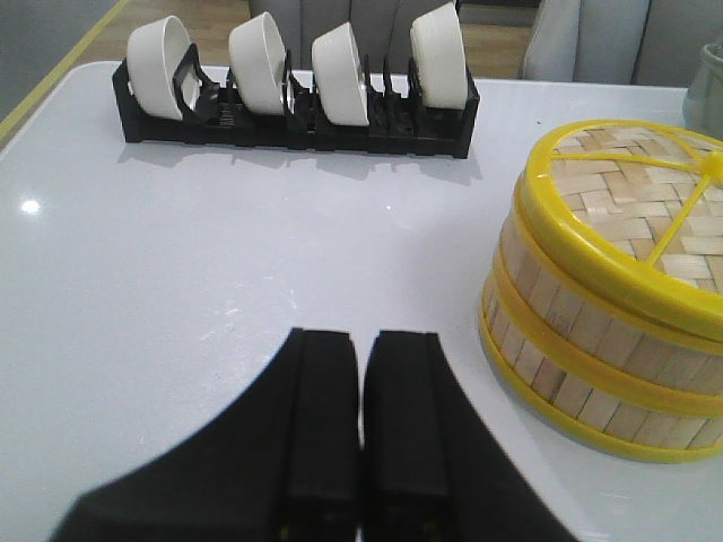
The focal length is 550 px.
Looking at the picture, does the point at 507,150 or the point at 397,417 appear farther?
the point at 507,150

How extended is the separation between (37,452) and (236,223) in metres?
0.258

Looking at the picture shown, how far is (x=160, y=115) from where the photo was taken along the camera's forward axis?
630 millimetres

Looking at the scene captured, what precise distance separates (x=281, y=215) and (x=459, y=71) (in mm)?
254

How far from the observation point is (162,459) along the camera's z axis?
0.074m

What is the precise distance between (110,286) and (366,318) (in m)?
0.218

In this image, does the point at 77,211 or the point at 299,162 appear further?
the point at 299,162

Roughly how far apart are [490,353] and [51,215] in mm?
426

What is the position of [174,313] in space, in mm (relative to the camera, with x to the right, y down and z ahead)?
(-152, 55, 451)

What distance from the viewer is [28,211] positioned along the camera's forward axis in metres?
0.537

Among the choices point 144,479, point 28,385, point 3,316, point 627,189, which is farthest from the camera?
point 3,316

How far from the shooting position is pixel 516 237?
383 mm

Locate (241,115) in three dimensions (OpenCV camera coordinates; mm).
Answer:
(-143, -154, 655)

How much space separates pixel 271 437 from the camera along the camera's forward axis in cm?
7.9

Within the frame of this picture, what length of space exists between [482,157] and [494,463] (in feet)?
2.049

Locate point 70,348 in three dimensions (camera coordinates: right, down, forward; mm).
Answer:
(-219, 77, 419)

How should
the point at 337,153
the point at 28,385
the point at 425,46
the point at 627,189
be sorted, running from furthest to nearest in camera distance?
the point at 337,153, the point at 425,46, the point at 28,385, the point at 627,189

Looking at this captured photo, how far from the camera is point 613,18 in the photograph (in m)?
0.954

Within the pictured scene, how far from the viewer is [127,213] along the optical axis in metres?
0.544

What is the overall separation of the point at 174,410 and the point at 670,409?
1.057 ft

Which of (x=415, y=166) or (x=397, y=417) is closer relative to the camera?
(x=397, y=417)

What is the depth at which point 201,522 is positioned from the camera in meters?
0.062

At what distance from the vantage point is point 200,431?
0.080 meters
